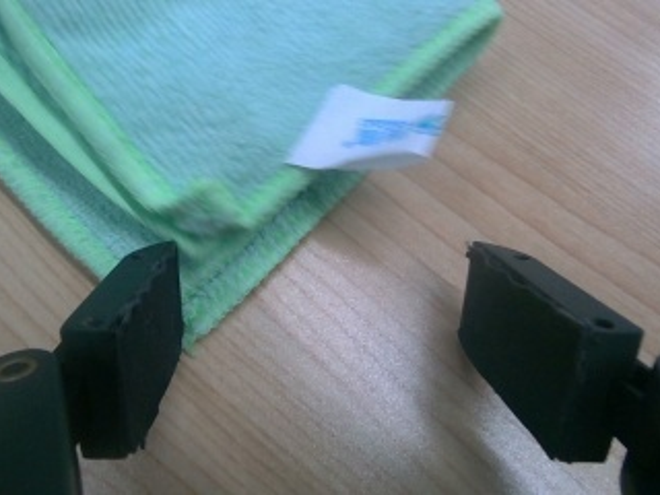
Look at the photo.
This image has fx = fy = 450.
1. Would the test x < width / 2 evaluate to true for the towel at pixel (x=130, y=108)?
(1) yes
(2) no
1
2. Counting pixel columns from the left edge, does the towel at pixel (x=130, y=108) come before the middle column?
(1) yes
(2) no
1
